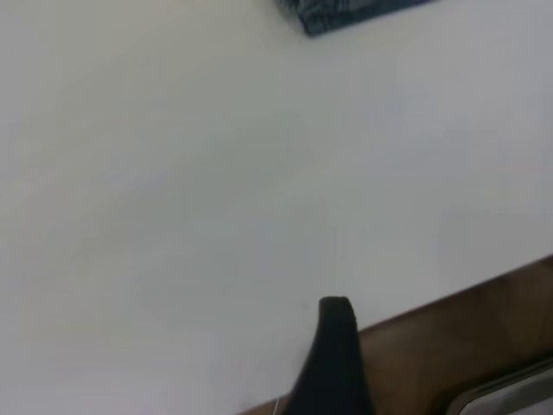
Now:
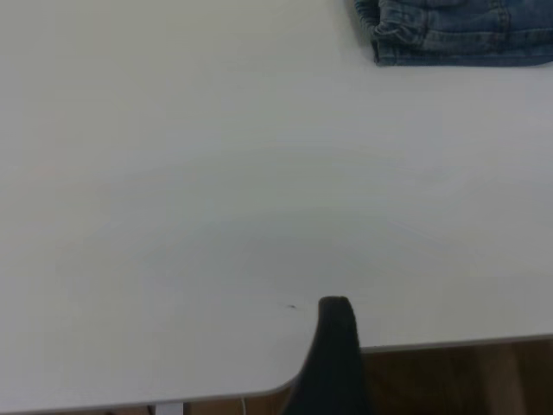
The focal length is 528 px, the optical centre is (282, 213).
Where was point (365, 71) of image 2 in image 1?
[299, 49]
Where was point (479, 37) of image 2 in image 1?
out of view
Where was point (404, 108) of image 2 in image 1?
[350, 81]
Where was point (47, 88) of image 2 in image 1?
out of view
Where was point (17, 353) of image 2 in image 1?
out of view
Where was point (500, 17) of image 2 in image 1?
out of view
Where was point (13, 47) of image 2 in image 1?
out of view
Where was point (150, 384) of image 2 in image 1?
out of view
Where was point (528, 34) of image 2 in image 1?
out of view
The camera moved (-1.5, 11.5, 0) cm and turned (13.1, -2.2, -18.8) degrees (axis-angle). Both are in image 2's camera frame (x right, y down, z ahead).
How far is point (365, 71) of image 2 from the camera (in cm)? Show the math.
In image 1: (299, 49)
Lens distortion: small
Corrected for the turn = (299, 49) rotated by (-13.1, 2.2, 18.8) degrees = (349, 189)
Shift in y = 189 - 71 = 118 px
Pixels from centre = 189 - 213 = -24 px
Depth = (focal length · move down - pixels from centre · move ahead) / shift = (528 · 11.5 - (-24) · 0) / 118 = (6072 - 0) / 118 = 6072 / 118 = 51.5 cm
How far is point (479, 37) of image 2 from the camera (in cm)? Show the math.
In image 1: out of view, so can't triangulate
Depth ≈ 48.5 cm
